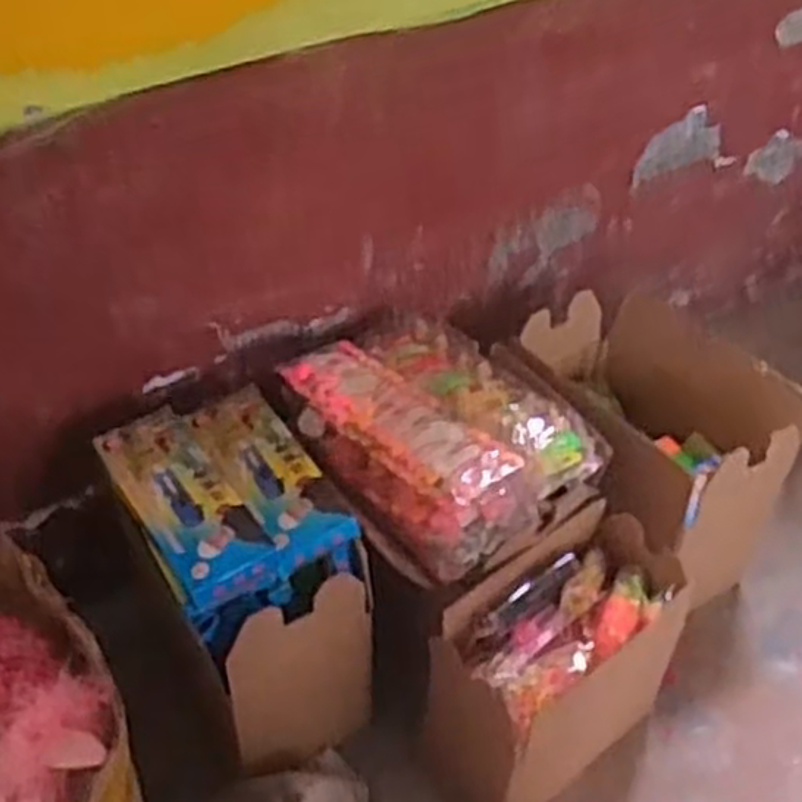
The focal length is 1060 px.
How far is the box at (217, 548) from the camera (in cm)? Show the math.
Opposite edges: (165, 406), (329, 748)
Real size ≈ 31.2 cm
Size in pixels = √((329 − 165)² + (748 − 406)²) = 379 px
Depth = focal length × real size / size in pixels = 1060 × 31.2 / 379 = 87.3 cm
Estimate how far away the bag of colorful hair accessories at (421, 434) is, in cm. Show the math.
Opposite edges: (329, 344), (512, 549)
Real size ≈ 23.1 cm
Size in pixels = √((512 − 329)² + (549 − 344)²) = 275 px
Depth = focal length × real size / size in pixels = 1060 × 23.1 / 275 = 89.0 cm
